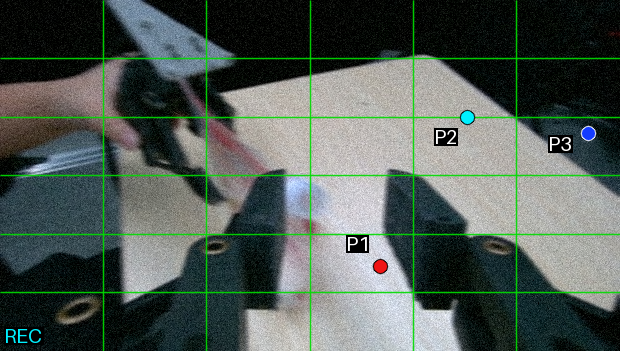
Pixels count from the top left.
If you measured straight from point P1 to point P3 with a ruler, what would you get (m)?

About 1.702 metres

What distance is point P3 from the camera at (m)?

About 1.472 metres

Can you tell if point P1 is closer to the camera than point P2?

Yes

